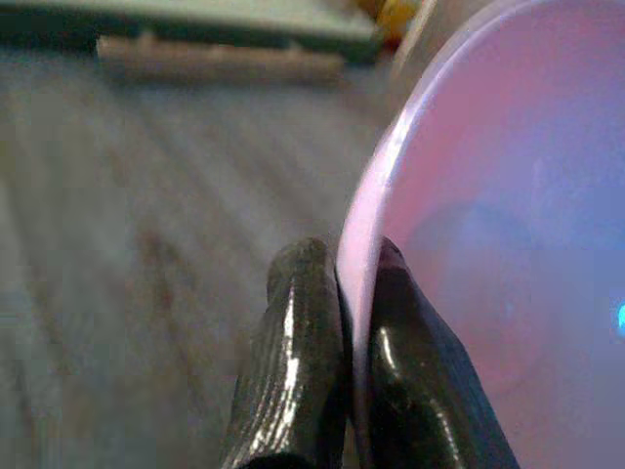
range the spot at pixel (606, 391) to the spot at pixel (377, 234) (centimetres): 13
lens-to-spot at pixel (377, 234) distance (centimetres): 7
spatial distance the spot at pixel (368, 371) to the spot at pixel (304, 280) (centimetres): 2
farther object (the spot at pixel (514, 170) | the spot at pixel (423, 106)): spot at pixel (514, 170)
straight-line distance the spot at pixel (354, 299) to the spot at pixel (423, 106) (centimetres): 3
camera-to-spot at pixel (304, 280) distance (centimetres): 7
